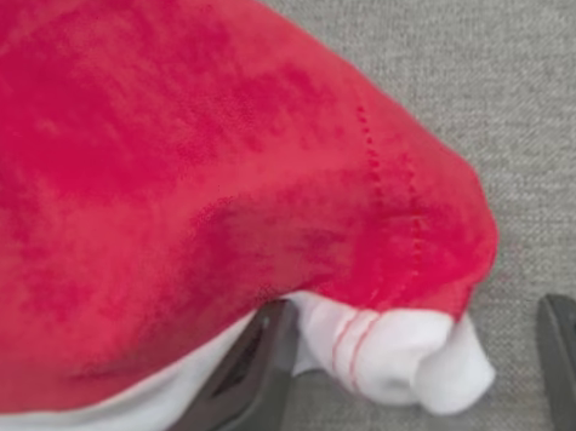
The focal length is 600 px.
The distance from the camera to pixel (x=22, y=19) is 0.13 meters.
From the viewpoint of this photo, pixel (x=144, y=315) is 0.10 meters away.
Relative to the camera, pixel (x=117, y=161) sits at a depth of 0.12 meters.
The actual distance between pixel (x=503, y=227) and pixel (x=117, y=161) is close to 0.07 meters.
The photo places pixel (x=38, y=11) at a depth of 0.13 meters.
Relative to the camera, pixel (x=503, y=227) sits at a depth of 0.09 meters.
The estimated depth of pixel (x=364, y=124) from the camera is 0.10 meters.
